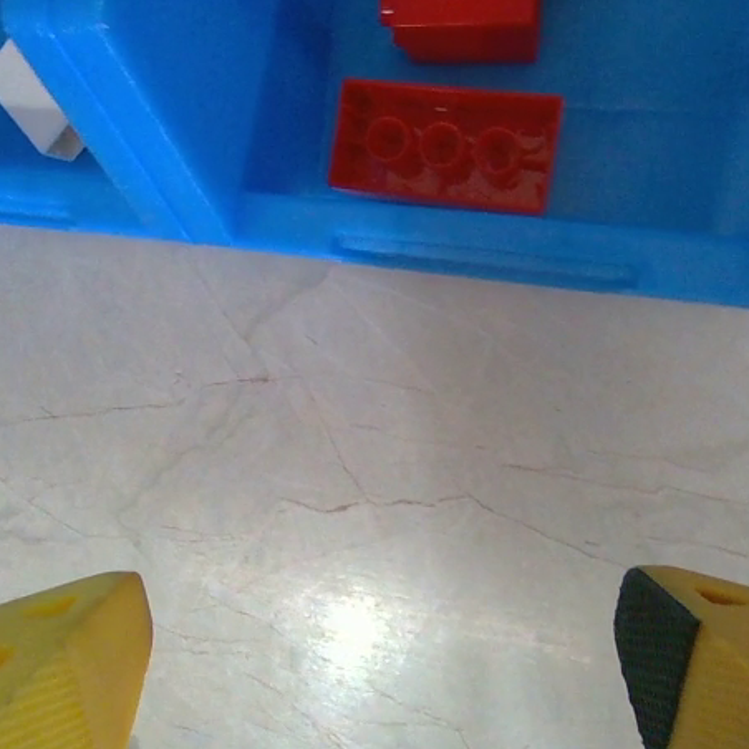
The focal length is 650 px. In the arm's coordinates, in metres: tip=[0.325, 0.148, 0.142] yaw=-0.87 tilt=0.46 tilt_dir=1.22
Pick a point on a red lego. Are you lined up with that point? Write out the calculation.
Red lego: pixel (449, 146)
Going straight down, the gripper lands at: (474, 440)
Gap right in the picture: about -0.005 m
Gap up in the picture: about 0.090 m
Picture right, in the arm's axes = (cos(yaw), sin(yaw)) = (cos(-0.87), sin(-0.87)) = (0.645, -0.764)
Picture up, in the arm's axes = (-sin(yaw), cos(yaw)) = (0.764, 0.645)
Move = gap right * picture right + gap up * picture up = -0.005 * (0.645, -0.764) + 0.090 * (0.764, 0.645) = (0.066, 0.062) m
Target = tip + move = (0.325, 0.148) + (0.066, 0.062) = (0.391, 0.210) m
Length of the move = sqrt(0.066^2 + 0.062^2) = 0.091 m
Lined up (within 0.02 m)? 0.091 >= 0.02, so no
